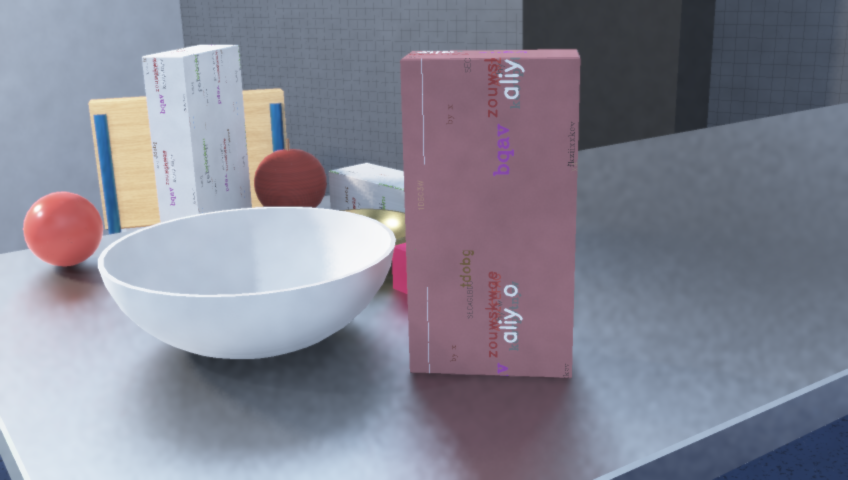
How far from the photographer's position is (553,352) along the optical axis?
496 mm

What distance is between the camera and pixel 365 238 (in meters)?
0.60

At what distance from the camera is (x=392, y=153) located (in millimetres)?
3572

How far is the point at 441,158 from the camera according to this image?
0.47m

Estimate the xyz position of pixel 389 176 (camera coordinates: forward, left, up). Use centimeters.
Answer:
(80.0, 3.0, 5.6)

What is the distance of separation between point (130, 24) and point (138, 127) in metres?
1.86

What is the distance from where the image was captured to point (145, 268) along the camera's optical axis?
1.919 feet

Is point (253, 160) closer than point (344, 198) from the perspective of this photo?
No

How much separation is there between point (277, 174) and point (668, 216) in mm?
342

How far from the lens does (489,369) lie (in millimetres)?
504

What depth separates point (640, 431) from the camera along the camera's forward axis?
0.44 metres

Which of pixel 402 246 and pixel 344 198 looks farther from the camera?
pixel 344 198

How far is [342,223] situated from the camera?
2.034 ft

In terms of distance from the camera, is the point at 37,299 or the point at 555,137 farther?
the point at 37,299

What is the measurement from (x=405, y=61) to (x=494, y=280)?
0.407ft

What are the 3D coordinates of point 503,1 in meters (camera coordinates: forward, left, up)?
(3.174, -0.276, 0.827)

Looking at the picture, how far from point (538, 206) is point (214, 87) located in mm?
368

